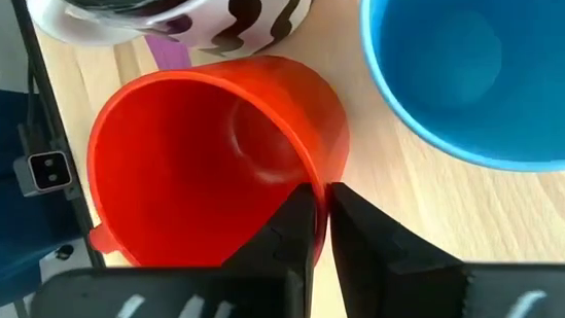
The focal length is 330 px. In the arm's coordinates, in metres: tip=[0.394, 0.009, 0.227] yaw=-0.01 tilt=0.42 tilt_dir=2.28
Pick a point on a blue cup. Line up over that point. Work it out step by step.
Blue cup: at (483, 57)
Spot straight below the gripper: (354, 164)
Error right in the picture ≈ 0.064 m
Error up in the picture ≈ 0.058 m
Picture right, in the arm's axes = (cos(yaw), sin(yaw)) = (cos(-0.01), sin(-0.01)) = (1.000, -0.010)
Picture up, in the arm's axes = (-sin(yaw), cos(yaw)) = (0.010, 1.000)
Move = error right * picture right + error up * picture up = 0.064 * (1.000, -0.010) + 0.058 * (0.010, 1.000) = (0.065, 0.057) m
Target = tip + move = (0.394, 0.009) + (0.065, 0.057) = (0.459, 0.066) m
Distance to move = sqrt(0.065^2 + 0.057^2) = 0.086 m
Lined up before moving (within 0.02 m)? 0.086 >= 0.02, so no
